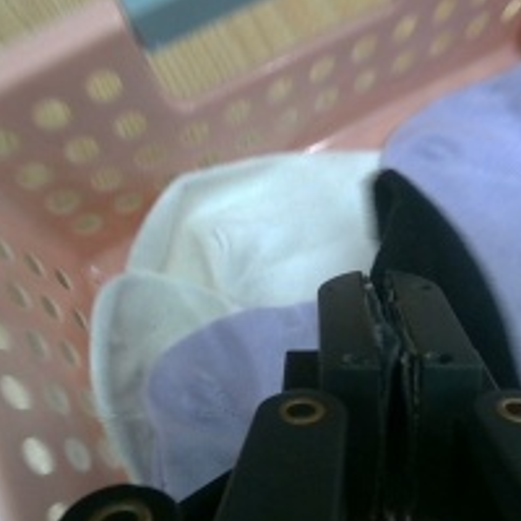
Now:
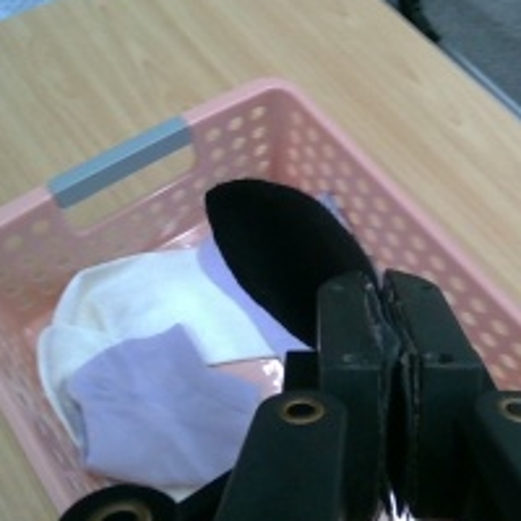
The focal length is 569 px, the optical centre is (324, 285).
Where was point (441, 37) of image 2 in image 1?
out of view
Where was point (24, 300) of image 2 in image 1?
[85, 221]
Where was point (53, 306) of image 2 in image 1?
[132, 234]
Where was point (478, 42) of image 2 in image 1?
out of view
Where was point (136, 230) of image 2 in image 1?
[281, 110]
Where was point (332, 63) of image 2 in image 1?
out of view
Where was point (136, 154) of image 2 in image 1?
out of view
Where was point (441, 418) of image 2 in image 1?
on the gripper
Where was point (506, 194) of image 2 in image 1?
out of view
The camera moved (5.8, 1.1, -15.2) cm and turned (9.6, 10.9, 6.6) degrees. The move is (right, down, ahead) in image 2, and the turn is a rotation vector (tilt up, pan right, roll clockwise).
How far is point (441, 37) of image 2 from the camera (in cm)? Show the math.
Same point in image 1: out of view, so can't triangulate
Depth ≈ 135.1 cm
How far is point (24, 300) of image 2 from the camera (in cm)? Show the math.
Same point in image 1: (85, 221)
Lens distortion: small
Without the rotation = (85, 221) rotated by (-9.6, -10.9, -6.6) degrees = (-56, 353)
Shift in x = -56 - 24 = -80 px
Pixels from centre = -56 - 324 = -380 px
Depth = (focal length · move right - pixels from centre · move ahead) / shift = (569 · 5.8 - (-380) · (-15.2)) / (-80) = (3300.2 - 5776) / (-80) = -2475.8 / (-80) = 30.9 cm
